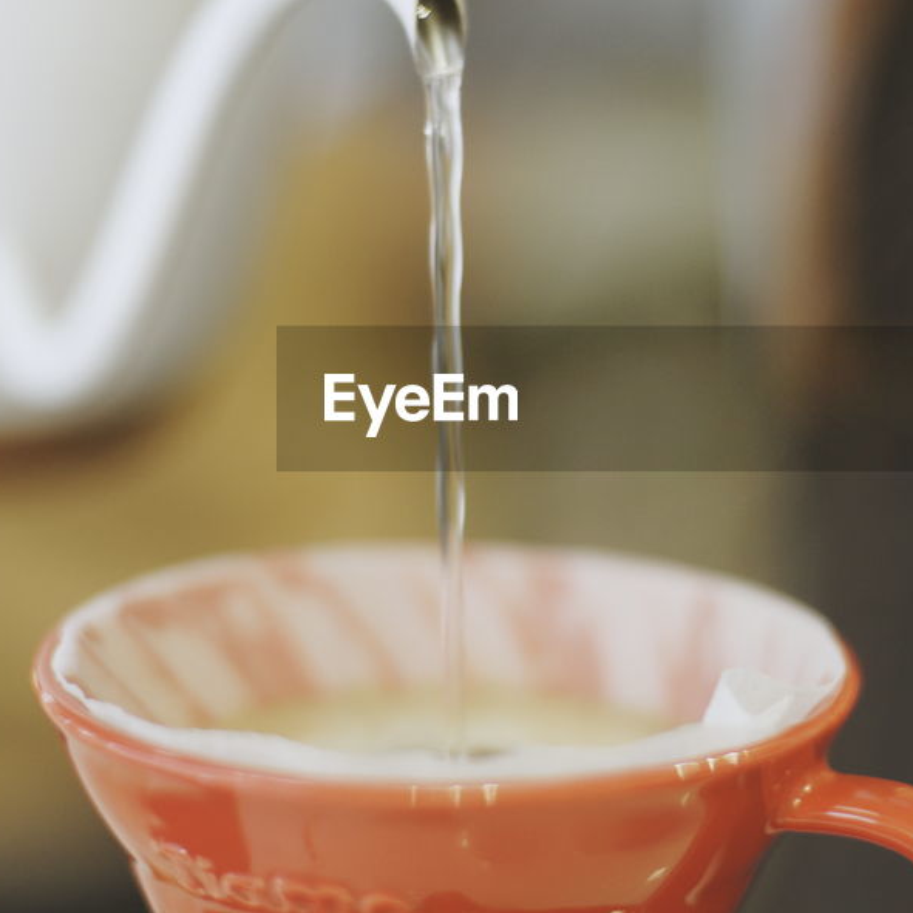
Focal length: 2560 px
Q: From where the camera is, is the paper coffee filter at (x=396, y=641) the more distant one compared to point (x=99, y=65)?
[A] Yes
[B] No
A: B
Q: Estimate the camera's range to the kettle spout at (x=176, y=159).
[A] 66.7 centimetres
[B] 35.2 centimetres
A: B
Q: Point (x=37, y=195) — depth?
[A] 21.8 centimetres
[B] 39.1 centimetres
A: B
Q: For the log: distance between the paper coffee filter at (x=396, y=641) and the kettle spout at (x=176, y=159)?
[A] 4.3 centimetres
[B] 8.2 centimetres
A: B
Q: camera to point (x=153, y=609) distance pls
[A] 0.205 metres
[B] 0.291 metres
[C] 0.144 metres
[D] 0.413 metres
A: B
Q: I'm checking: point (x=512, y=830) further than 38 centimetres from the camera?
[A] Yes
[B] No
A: B
